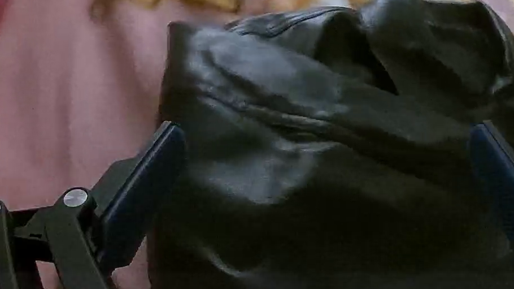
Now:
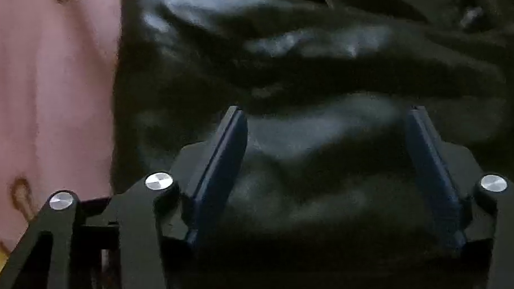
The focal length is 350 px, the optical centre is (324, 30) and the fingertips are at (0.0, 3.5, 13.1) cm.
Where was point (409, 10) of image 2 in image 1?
[448, 73]
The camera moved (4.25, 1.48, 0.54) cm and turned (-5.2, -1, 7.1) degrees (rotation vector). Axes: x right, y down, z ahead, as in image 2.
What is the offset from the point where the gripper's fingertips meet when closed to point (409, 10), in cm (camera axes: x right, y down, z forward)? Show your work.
Match in image 1: (448, 73)
Lens distortion: too large to triangulate
Depth by eye: about 26.0 cm
Right of the camera: about 6.5 cm
Down from the camera: about -1.5 cm
Offset = (right, down, depth) - fingertips = (6.5, -1.5, 26.0) - (0.0, 3.5, 13.1) = (6.5, -5.0, 12.9) cm
Would closing now pinch that exact spot? no
